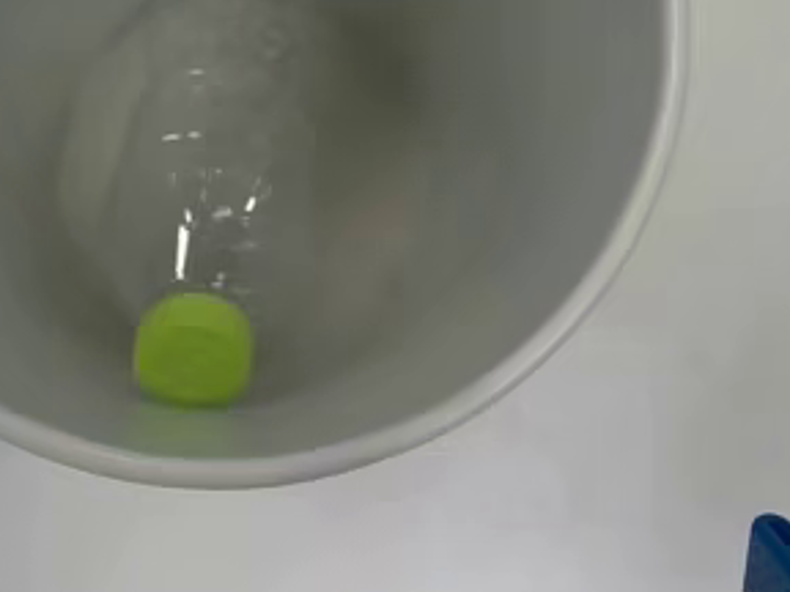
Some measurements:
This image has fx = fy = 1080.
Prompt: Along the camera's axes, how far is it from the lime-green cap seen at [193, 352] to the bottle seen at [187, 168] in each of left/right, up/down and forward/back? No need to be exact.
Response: left: 3 cm / up: 6 cm / forward: 17 cm

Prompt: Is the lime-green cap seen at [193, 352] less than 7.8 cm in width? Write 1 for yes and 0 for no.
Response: 1

